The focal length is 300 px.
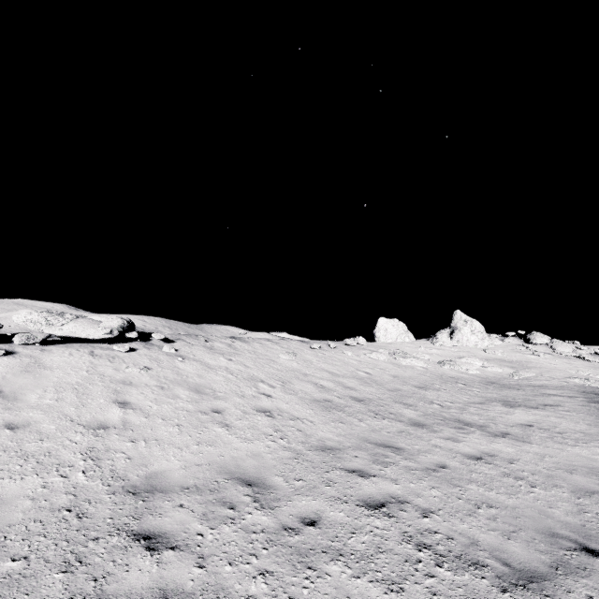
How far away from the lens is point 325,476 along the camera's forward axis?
6.18 m

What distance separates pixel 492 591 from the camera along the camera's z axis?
393 centimetres

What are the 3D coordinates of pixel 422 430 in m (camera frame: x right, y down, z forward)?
(3.93, 4.17, 9.55)

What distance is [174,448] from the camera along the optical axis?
6355mm

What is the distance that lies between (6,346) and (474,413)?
1586 cm

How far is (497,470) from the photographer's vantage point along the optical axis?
24.2ft

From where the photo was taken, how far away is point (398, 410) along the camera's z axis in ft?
36.2

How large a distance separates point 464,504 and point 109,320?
12.7 m

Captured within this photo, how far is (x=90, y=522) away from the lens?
4.19m

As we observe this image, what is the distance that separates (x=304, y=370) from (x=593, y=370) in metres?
17.4

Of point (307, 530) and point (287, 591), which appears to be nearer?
point (287, 591)

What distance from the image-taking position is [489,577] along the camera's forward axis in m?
4.13

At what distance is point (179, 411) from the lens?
780cm

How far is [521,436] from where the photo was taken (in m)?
9.62

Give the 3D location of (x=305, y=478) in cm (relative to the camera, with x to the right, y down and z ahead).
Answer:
(12, 361, 603)

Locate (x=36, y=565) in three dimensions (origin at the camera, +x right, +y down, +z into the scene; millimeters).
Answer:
(-3039, 3072, 3455)

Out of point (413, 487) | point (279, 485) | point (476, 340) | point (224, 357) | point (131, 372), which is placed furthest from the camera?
point (476, 340)

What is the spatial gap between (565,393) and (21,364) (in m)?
20.8

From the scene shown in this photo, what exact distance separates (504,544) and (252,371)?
885cm

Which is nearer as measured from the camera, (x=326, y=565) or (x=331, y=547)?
(x=326, y=565)

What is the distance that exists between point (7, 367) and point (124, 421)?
12.6ft

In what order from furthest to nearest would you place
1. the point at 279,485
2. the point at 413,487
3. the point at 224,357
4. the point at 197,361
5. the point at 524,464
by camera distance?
the point at 224,357, the point at 197,361, the point at 524,464, the point at 413,487, the point at 279,485
